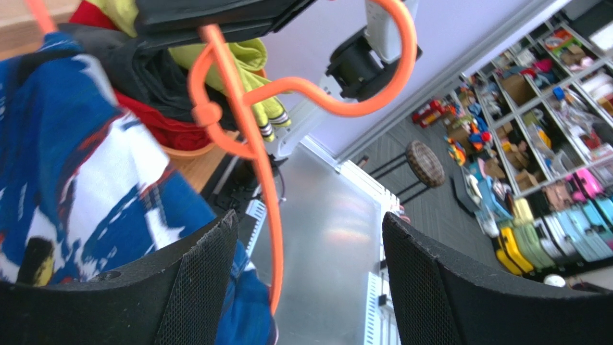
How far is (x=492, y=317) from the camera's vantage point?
0.188ft

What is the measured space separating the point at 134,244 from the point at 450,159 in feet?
14.511

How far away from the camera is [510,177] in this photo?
13.054ft

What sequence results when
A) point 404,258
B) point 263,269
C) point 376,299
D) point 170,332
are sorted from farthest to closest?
point 376,299, point 263,269, point 404,258, point 170,332

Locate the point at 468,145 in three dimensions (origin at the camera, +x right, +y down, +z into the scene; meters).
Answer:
(2.290, -0.382, 4.370)

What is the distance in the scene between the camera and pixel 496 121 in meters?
4.795

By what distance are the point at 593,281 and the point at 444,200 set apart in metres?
1.605

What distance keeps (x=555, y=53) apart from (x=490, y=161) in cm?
208.8

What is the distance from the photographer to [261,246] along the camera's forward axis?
0.678 meters

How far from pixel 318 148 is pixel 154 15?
855mm

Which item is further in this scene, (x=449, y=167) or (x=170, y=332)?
(x=449, y=167)

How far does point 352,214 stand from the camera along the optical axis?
36.50 inches

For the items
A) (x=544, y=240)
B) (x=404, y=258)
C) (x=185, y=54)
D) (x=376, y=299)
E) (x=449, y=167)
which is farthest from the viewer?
(x=449, y=167)

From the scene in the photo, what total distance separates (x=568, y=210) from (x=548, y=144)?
1.105 meters

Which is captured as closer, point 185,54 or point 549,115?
point 185,54

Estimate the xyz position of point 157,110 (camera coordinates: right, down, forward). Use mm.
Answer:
(-201, -83, 422)

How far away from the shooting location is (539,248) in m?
3.267

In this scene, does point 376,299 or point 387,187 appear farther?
point 387,187

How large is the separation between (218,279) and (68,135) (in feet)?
0.469

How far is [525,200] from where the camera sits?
3.705m

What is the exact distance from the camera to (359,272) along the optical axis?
823 millimetres

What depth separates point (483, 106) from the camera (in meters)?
5.191

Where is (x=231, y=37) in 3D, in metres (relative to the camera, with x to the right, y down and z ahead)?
(-0.043, -0.076, 0.177)
